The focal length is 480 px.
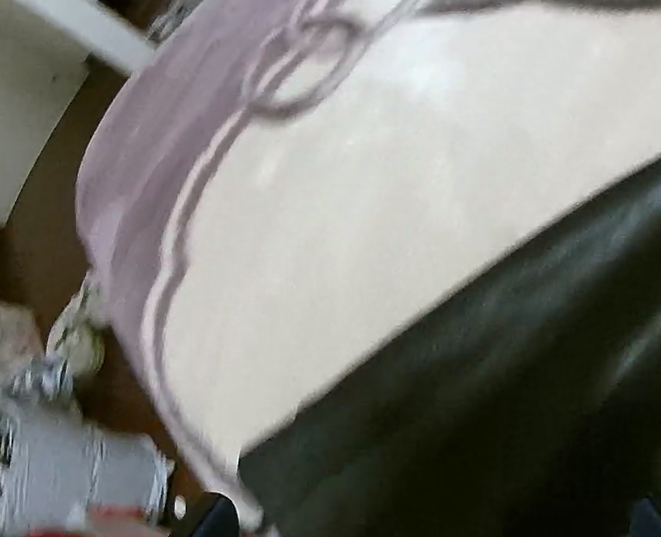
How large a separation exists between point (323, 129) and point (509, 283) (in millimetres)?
154

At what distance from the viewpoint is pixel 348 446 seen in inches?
8.03

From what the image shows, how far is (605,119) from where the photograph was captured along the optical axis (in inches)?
7.32

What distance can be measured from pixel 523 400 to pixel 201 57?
0.43m

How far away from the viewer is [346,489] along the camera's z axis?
0.20 metres

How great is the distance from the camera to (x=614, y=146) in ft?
0.59

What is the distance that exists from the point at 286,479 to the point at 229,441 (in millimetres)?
47

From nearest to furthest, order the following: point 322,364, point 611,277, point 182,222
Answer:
point 611,277 → point 322,364 → point 182,222

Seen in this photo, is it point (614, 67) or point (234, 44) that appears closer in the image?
point (614, 67)

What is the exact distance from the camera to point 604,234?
0.17 meters

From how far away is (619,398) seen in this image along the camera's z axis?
0.478 feet

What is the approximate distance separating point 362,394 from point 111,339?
50.39 inches

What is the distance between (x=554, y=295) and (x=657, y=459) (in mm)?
77

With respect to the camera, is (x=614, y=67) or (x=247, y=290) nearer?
(x=614, y=67)

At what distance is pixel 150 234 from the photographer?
1.199 ft

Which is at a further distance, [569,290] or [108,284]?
[108,284]

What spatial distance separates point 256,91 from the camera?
1.147 ft

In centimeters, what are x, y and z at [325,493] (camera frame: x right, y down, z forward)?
(-0.5, 10.3, 20.2)

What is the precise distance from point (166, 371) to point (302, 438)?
12.7 cm

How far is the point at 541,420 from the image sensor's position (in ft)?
0.52

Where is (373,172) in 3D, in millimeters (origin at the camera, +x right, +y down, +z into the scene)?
(21, -50, 246)

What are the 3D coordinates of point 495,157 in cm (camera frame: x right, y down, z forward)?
(7.5, -5.4, 21.0)

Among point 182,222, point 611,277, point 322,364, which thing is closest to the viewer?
point 611,277
